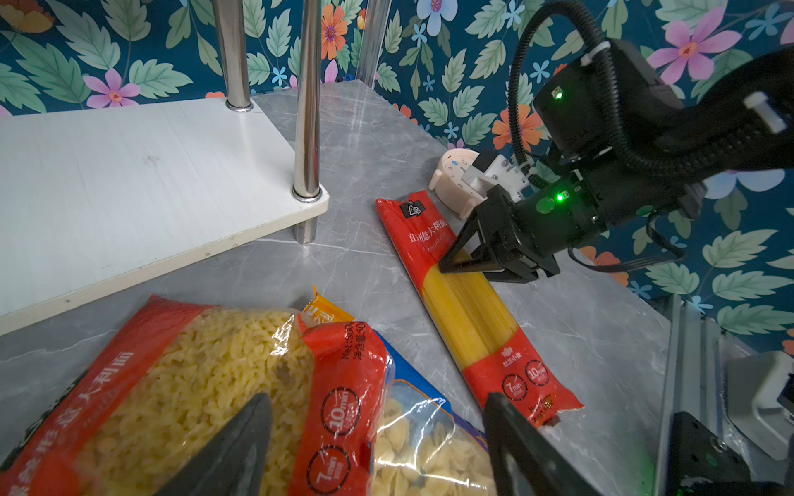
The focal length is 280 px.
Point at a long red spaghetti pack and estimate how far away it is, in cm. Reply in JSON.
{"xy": [500, 362], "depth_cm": 27.3}
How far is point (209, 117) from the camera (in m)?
0.314
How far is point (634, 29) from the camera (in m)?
0.367
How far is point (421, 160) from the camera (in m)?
0.498
